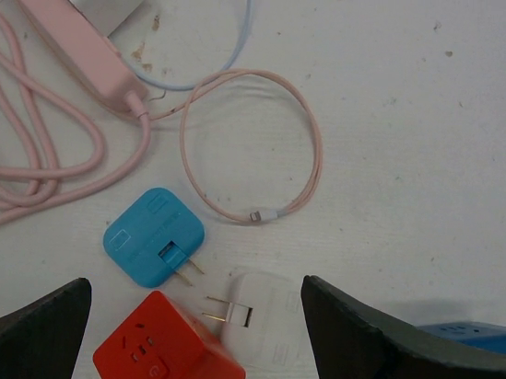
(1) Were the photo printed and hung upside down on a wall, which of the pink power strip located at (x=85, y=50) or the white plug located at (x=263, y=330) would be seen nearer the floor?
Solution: The pink power strip
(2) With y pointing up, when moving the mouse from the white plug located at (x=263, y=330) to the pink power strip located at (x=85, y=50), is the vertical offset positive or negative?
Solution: Positive
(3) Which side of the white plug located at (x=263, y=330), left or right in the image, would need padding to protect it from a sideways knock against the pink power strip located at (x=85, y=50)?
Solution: Left
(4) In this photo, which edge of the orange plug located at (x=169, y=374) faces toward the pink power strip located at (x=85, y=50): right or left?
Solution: Left
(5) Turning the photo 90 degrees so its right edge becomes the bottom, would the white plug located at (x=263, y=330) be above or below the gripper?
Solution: Below
